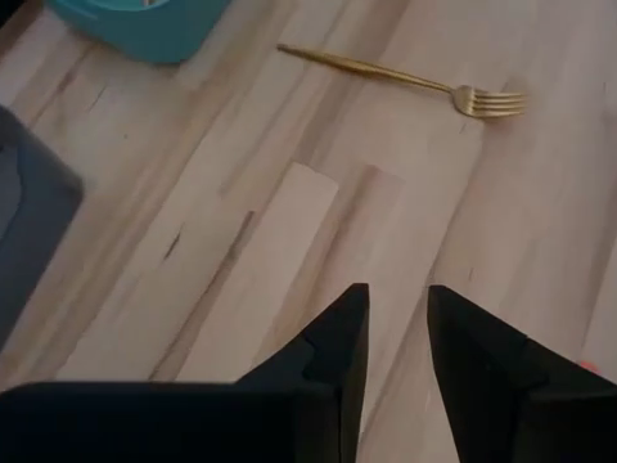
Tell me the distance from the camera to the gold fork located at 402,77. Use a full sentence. Seen from the camera, the gold fork located at 402,77 lies at a depth of 35.8 cm.
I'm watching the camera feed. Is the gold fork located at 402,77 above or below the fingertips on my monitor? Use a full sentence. In the photo, the gold fork located at 402,77 is above the fingertips.
